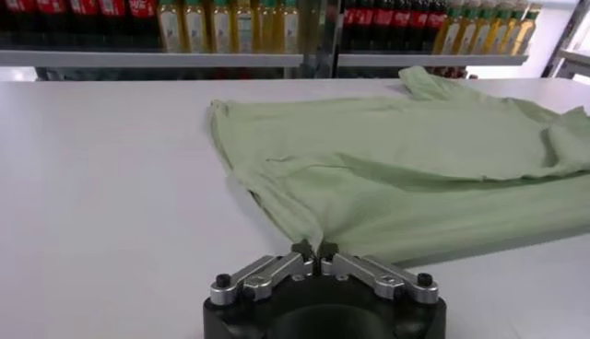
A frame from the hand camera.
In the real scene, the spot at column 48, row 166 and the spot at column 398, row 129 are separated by 0.404 m, point to point.
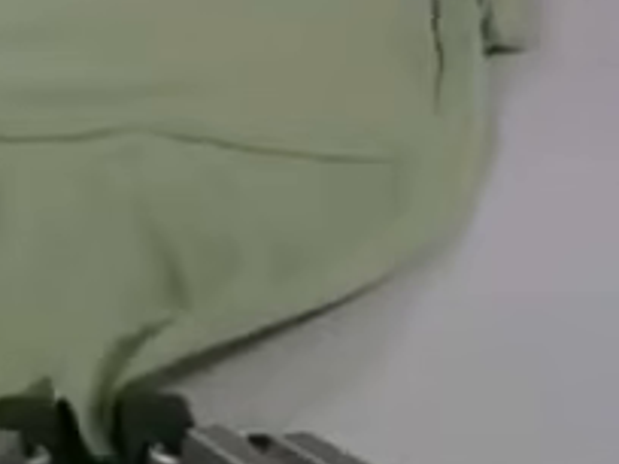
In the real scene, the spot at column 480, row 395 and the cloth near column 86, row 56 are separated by 0.206 m, point to point.
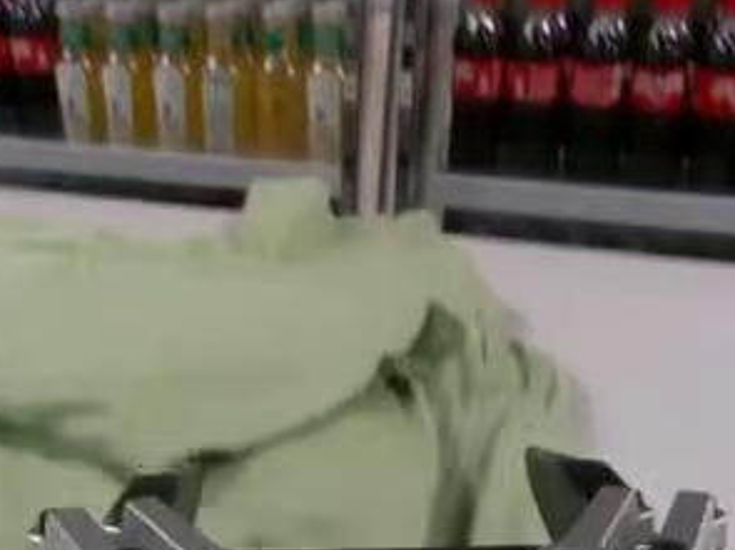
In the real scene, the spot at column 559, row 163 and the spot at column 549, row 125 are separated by 0.049 m, point to point.
